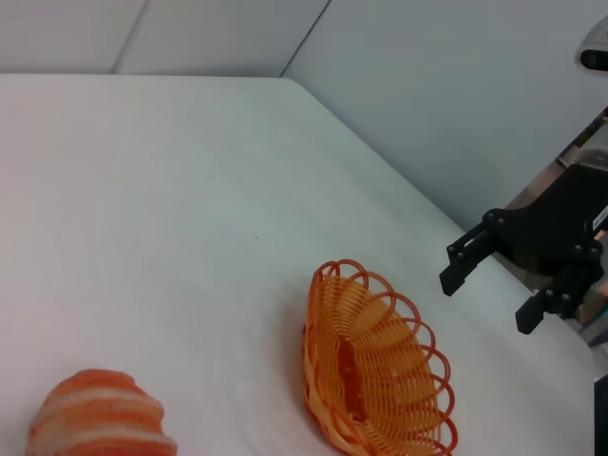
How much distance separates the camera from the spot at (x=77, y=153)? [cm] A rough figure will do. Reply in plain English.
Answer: The spot at (x=77, y=153) appears at a camera distance of 44 cm.
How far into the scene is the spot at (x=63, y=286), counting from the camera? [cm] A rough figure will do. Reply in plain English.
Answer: The depth of the spot at (x=63, y=286) is 34 cm.
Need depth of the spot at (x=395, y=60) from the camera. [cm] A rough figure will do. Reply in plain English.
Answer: The distance between the lens and the spot at (x=395, y=60) is 83 cm.
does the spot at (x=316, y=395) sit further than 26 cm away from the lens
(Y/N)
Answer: Y
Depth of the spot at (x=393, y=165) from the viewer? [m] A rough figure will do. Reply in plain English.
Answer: The spot at (x=393, y=165) appears at a camera distance of 0.87 m.
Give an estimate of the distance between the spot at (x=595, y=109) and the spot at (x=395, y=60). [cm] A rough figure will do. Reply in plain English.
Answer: A string stretched from the spot at (x=595, y=109) to the spot at (x=395, y=60) would measure 27 cm.
